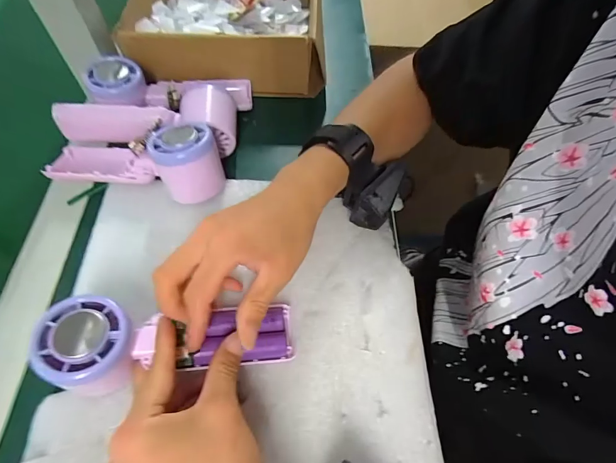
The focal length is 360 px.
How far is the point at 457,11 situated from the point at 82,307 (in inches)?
35.65

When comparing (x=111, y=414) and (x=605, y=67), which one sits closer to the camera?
(x=605, y=67)

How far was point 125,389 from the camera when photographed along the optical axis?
0.25 m

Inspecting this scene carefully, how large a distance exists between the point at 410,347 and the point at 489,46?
0.24m

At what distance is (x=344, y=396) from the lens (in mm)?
260

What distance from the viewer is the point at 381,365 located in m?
0.27

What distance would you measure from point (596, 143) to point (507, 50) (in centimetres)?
10.0

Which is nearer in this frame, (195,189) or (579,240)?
(579,240)

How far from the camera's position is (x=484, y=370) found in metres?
0.29

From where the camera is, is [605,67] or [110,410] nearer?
[605,67]

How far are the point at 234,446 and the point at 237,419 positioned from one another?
0.01 metres

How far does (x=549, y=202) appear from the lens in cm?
24.0

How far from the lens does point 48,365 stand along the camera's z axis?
20.9cm

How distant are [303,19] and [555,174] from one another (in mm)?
371

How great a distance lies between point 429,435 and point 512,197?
0.581 feet

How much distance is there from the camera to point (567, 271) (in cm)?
22.9

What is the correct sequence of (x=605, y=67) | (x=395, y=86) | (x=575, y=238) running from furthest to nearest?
(x=395, y=86) → (x=575, y=238) → (x=605, y=67)

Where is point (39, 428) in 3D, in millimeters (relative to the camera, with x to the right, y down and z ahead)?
(-186, 136, 242)

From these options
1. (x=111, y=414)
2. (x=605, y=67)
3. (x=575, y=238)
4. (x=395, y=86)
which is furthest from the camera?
(x=395, y=86)

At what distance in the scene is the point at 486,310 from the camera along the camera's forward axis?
0.28 meters

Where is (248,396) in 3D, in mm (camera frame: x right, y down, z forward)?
(-43, 120, 258)

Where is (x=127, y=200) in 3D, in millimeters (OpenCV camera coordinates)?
(-169, -29, 329)

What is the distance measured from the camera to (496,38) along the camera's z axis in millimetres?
273
